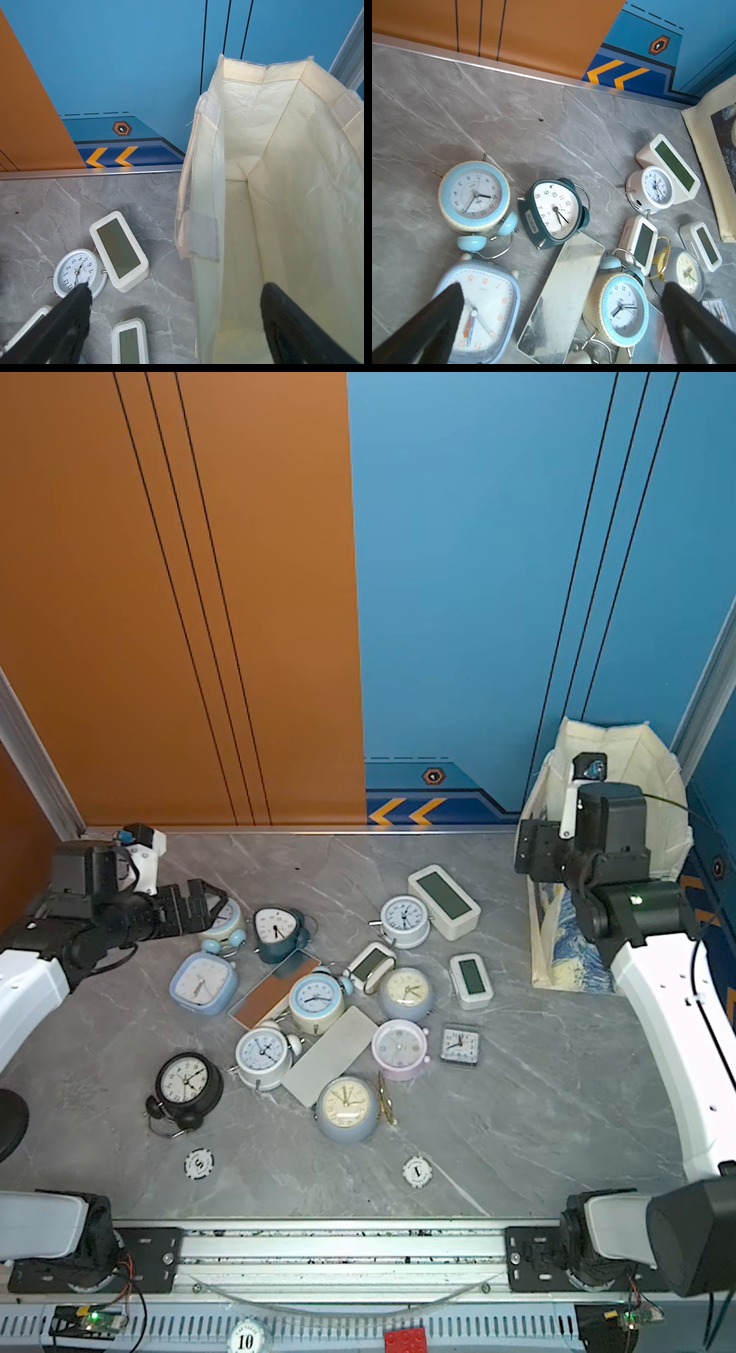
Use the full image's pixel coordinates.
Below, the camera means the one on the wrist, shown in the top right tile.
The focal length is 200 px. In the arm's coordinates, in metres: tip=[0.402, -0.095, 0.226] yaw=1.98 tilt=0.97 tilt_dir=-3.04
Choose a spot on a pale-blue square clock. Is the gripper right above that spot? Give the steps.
Pale-blue square clock: at (497, 302)
Spot straight below the gripper: (506, 286)
Gap right in the image: about -0.008 m
Gap up in the image: about -0.015 m
Image right, in the arm's axes = (cos(yaw), sin(yaw)) = (cos(1.98), sin(1.98)) = (-0.398, 0.917)
Image up, in the arm's axes = (-sin(yaw), cos(yaw)) = (-0.917, -0.398)
Move = gap right * image right + gap up * image up = -0.008 * (-0.398, 0.917) + (-0.015) * (-0.917, -0.398) = (0.017, -0.001) m
Target = tip + move = (0.402, -0.095) + (0.017, -0.001) = (0.419, -0.096) m
Length of the move = sqrt(0.017^2 + (-0.001)^2) = 0.017 m
Lined up (within 0.02 m)? 0.017 < 0.02, so yes
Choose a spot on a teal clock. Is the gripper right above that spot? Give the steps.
Teal clock: at (553, 214)
Spot straight below the gripper: (506, 286)
Gap right in the image: about 0.054 m
Gap up in the image: about 0.084 m
Image right, in the arm's axes = (cos(yaw), sin(yaw)) = (cos(1.98), sin(1.98)) = (-0.398, 0.917)
Image up, in the arm's axes = (-sin(yaw), cos(yaw)) = (-0.917, -0.398)
Move = gap right * image right + gap up * image up = 0.054 * (-0.398, 0.917) + 0.084 * (-0.917, -0.398) = (-0.099, 0.016) m
Target = tip + move = (0.402, -0.095) + (-0.099, 0.016) = (0.303, -0.079) m
Length of the move = sqrt((-0.099)^2 + 0.016^2) = 0.100 m
Lined up (within 0.02 m)? 0.100 >= 0.02, so no
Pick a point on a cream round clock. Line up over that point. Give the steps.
Cream round clock: at (622, 311)
Spot straight below the gripper: (506, 286)
Gap right in the image: about 0.160 m
Gap up in the image: about -0.030 m
Image right, in the arm's axes = (cos(yaw), sin(yaw)) = (cos(1.98), sin(1.98)) = (-0.398, 0.917)
Image up, in the arm's axes = (-sin(yaw), cos(yaw)) = (-0.917, -0.398)
Move = gap right * image right + gap up * image up = 0.160 * (-0.398, 0.917) + (-0.030) * (-0.917, -0.398) = (-0.036, 0.159) m
Target = tip + move = (0.402, -0.095) + (-0.036, 0.159) = (0.366, 0.064) m
Length of the move = sqrt((-0.036)^2 + 0.159^2) = 0.163 m
Lined up before the move (within 0.02 m)? 0.163 >= 0.02, so no
